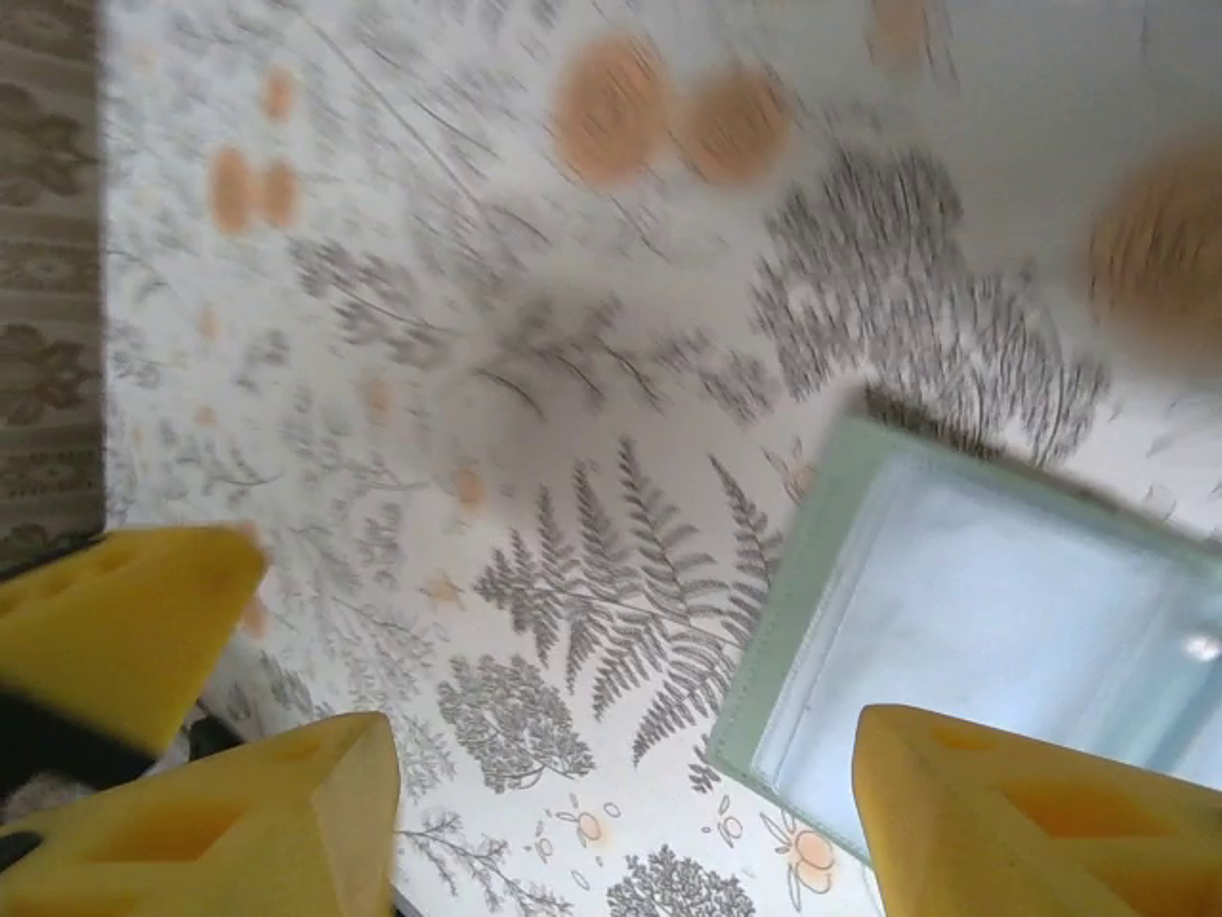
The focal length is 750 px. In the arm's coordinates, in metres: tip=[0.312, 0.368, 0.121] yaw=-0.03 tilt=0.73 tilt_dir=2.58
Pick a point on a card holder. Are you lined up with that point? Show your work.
Card holder: pixel (951, 583)
Going straight down, the gripper lands at: (895, 571)
Error right in the picture: about 0.013 m
Error up in the picture: about -0.001 m
Picture right, in the arm's axes = (cos(yaw), sin(yaw)) = (cos(-0.03), sin(-0.03)) = (1.000, -0.030)
Picture up, in the arm's axes = (-sin(yaw), cos(yaw)) = (0.030, 1.000)
Move = error right * picture right + error up * picture up = 0.013 * (1.000, -0.030) + (-0.001) * (0.030, 1.000) = (0.013, -0.001) m
Target = tip + move = (0.312, 0.368) + (0.013, -0.001) = (0.325, 0.367) m
Distance to move = sqrt(0.013^2 + (-0.001)^2) = 0.013 m
Lined up (within 0.02 m)? 0.013 < 0.02, so yes
